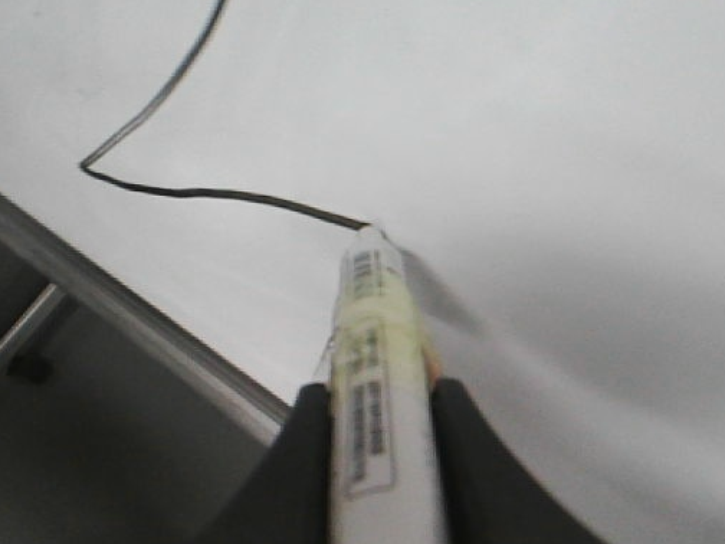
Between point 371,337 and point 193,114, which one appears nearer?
point 371,337

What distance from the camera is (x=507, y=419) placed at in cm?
17.2

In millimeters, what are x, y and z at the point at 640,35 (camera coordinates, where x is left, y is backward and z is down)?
(-49, -123, -42)

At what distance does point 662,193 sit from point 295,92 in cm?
8.9

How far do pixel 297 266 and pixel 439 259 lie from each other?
4.6cm

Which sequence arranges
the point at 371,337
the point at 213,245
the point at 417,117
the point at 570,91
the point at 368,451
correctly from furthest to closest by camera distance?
the point at 213,245 → the point at 417,117 → the point at 570,91 → the point at 371,337 → the point at 368,451

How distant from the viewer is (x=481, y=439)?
9.3cm

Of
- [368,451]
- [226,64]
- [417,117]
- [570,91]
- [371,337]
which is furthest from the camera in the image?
[226,64]

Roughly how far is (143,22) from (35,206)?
4.00 inches

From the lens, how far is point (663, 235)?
13.4cm

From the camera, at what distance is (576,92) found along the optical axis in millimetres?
133

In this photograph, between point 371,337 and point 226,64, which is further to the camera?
point 226,64

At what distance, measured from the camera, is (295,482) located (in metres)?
0.084

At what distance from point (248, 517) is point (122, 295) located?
0.630 feet

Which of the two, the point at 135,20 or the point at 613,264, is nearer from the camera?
the point at 613,264

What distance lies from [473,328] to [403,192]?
37mm

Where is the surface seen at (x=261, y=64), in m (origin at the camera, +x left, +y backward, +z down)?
(0.026, -0.177, -0.052)

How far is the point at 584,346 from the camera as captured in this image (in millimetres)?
153

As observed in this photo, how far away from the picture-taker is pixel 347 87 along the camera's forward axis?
16.4cm

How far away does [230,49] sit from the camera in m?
0.181

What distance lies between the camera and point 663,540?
0.522 ft

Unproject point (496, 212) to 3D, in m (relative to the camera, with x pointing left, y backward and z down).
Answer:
(-0.029, -0.153, -0.013)
